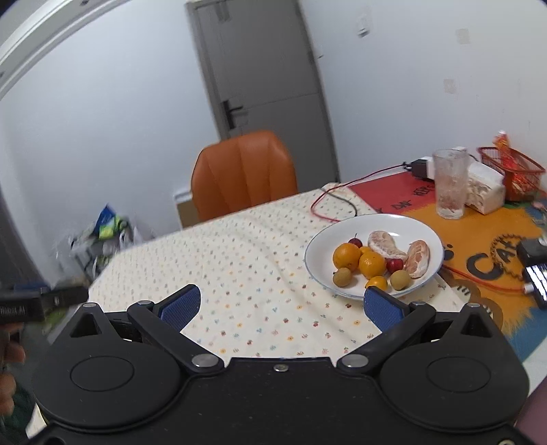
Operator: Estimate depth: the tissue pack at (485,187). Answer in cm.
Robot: 39.4 centimeters
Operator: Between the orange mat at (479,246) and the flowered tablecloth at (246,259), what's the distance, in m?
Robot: 0.431 meters
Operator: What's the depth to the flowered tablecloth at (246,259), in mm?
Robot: 485 millimeters
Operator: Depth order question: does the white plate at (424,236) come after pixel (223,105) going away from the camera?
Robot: no
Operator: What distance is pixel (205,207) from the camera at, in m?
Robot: 1.120 meters
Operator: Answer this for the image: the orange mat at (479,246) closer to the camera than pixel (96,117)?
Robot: yes
